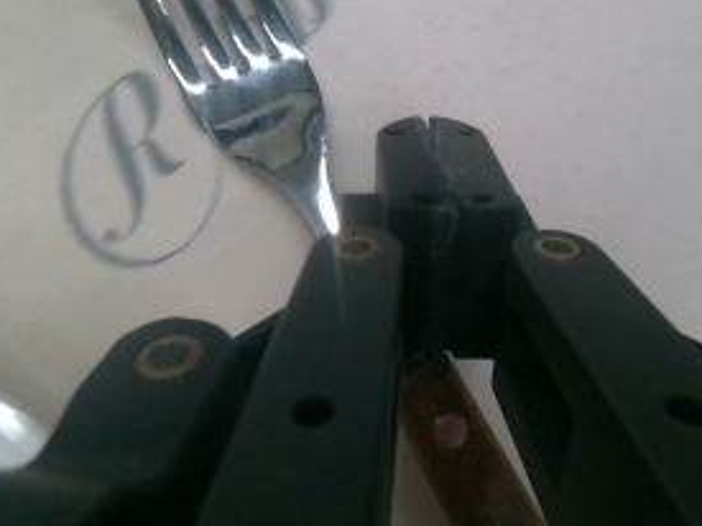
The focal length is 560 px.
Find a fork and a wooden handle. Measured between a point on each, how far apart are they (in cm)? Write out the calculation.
Fork: pixel (251, 90), depth ~ 10.9 cm
Wooden handle: pixel (476, 483), depth ~ 9.2 cm
Offset across the image ~ 8.1 cm
Depth offset = 10.9 - 9.2 = 1.7 cm
Total distance = sqrt(offset across the image**2 + depth offset**2) = sqrt(8.1**2 + 1.7**2) = 8.3 cm
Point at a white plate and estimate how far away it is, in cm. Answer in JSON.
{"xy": [680, 57], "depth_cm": 12.1}
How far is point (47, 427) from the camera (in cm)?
9.5
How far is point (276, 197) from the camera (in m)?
0.107
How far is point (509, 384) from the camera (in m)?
0.084
